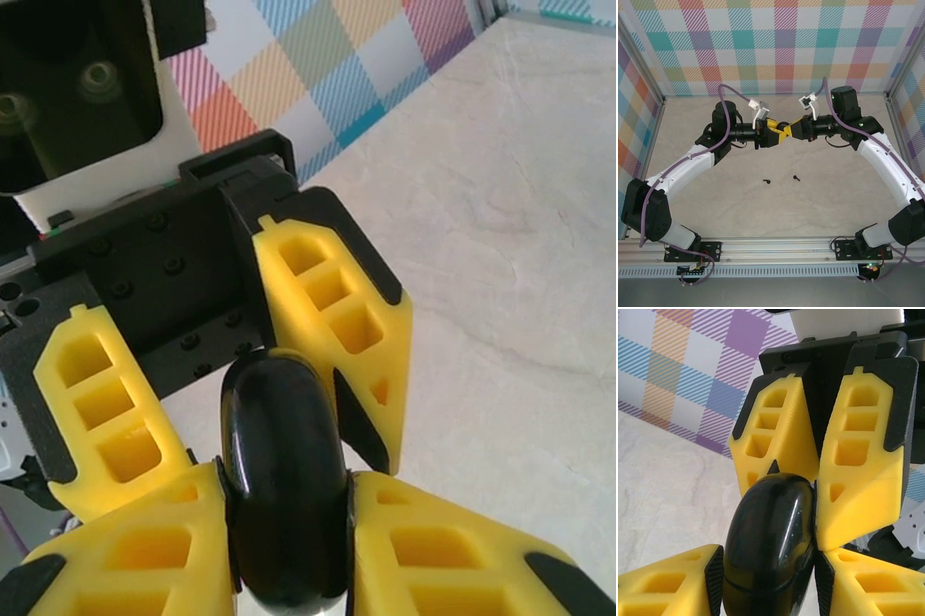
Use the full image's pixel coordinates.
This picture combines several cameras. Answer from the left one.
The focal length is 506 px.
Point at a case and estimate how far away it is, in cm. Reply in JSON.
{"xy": [282, 443], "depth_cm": 7.9}
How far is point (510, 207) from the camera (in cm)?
50.8
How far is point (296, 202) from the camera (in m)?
0.13
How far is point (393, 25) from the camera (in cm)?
71.2
